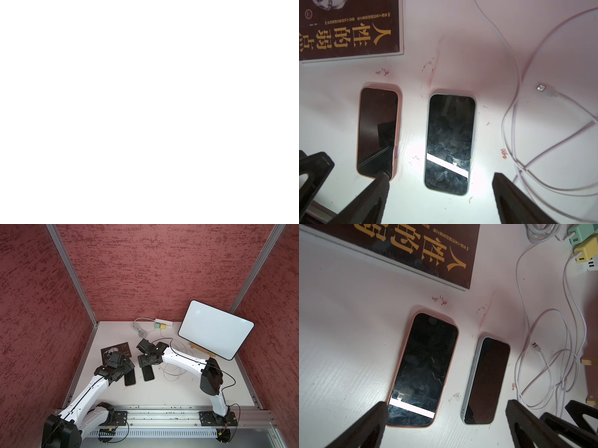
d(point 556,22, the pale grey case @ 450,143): 21.8cm.
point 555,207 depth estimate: 20.0cm.
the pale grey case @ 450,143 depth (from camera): 20.4cm.
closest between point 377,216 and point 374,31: Point 377,216.
